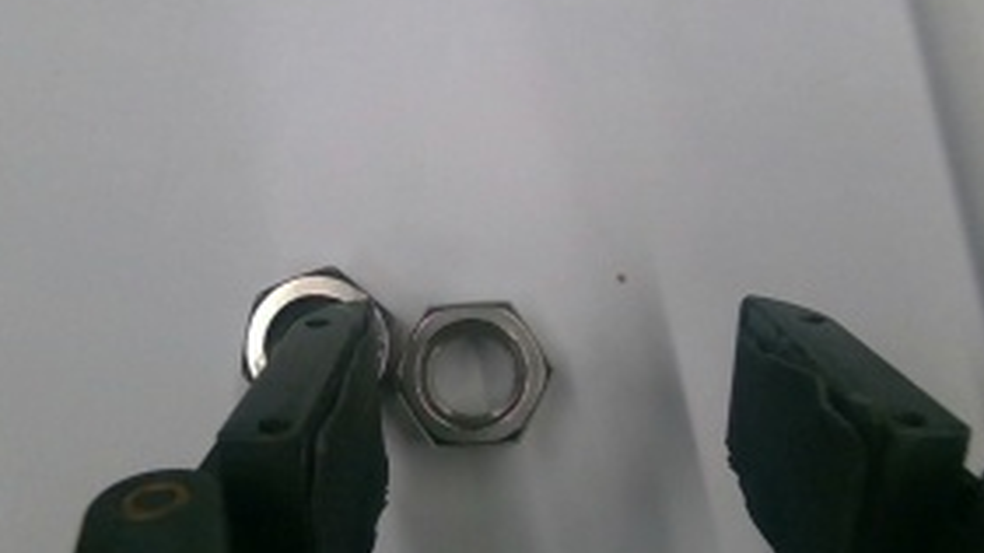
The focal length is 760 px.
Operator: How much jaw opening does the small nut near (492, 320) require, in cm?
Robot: 2.2 cm.
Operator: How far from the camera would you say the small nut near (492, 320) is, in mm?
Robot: 111 mm.
